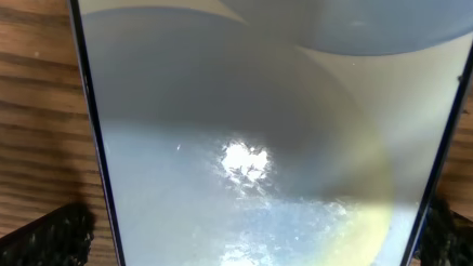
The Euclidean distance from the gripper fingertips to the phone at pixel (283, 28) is 5.5 centimeters.
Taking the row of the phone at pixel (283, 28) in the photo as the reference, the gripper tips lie below it.
